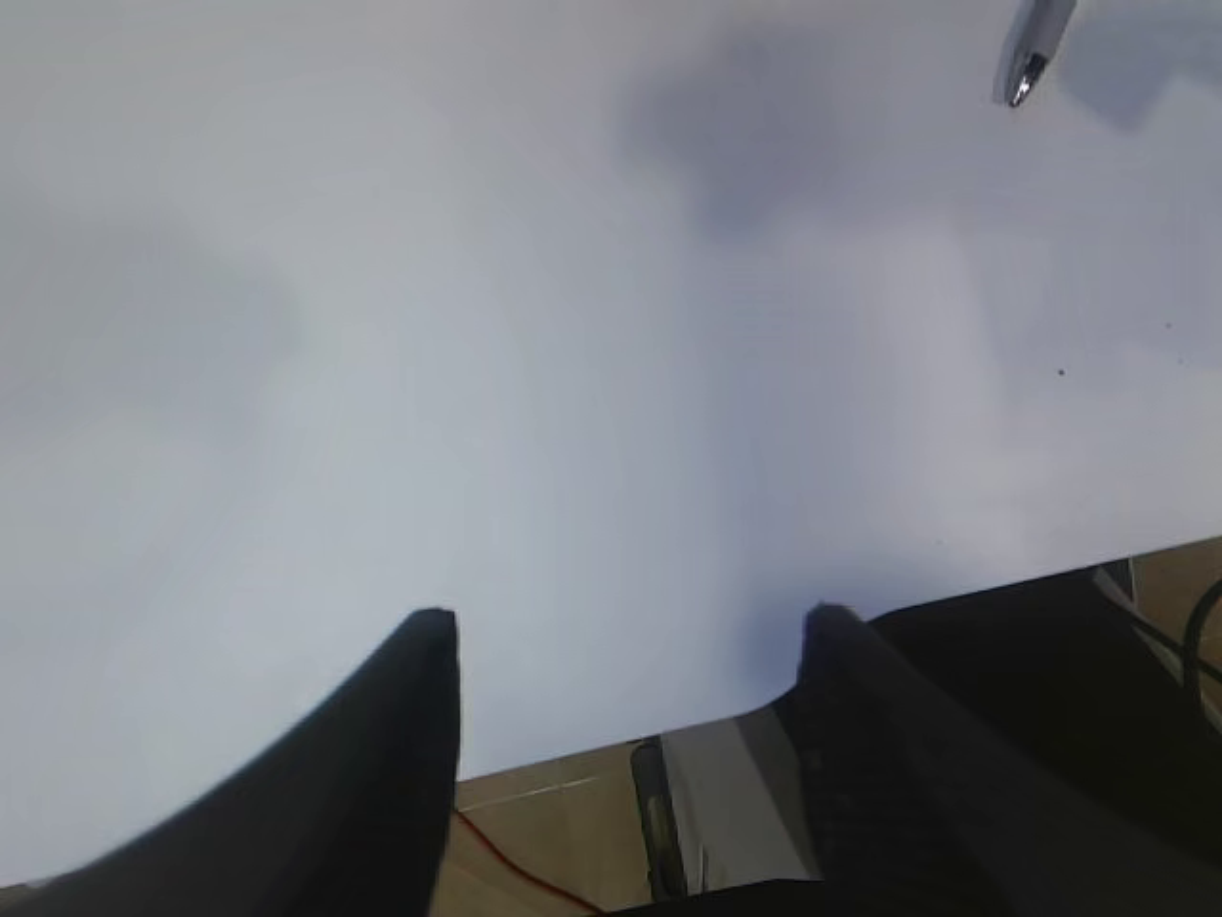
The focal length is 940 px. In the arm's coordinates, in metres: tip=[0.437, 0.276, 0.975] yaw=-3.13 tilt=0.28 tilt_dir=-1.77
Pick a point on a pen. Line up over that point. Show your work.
Pen: at (1041, 33)
Going straight down, the gripper lands at: (584, 463)
Offset right in the picture ≈ 0.147 m
Offset up in the picture ≈ 0.141 m
Picture right, in the arm's axes = (cos(yaw), sin(yaw)) = (cos(-3.13), sin(-3.13)) = (-1.000, -0.012)
Picture up, in the arm's axes = (-sin(yaw), cos(yaw)) = (0.012, -1.000)
Move = offset right × picture right + offset up × picture up = 0.147 × (-1.000, -0.012) + 0.141 × (0.012, -1.000) = (-0.145, -0.143) m
Target = tip + move = (0.437, 0.276) + (-0.145, -0.143) = (0.292, 0.133) m
Distance to move = √((-0.145)² + (-0.143)²) = 0.204 m
Lined up already (within 0.02 m)? 0.204 ≥ 0.02, so no
